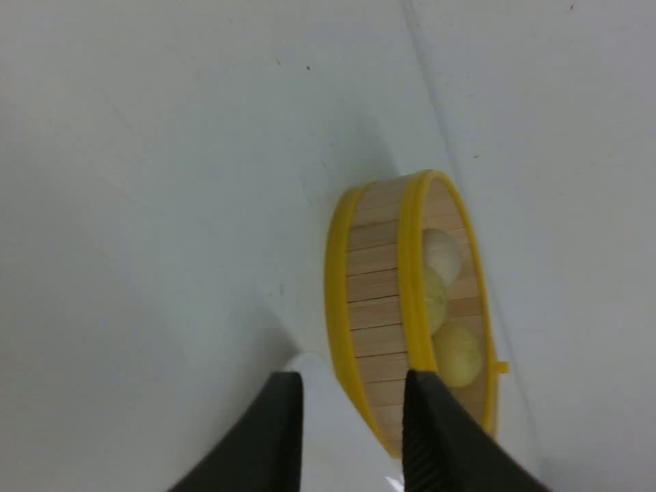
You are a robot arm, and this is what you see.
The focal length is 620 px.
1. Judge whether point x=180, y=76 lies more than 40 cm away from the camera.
no
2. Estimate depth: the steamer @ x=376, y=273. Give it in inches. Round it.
around 16 in
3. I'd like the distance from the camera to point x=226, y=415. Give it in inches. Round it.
around 11 in
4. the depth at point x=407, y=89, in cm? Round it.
around 73 cm
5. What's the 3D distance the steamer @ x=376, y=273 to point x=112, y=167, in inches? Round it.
around 8 in
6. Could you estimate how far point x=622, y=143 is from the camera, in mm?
around 799 mm
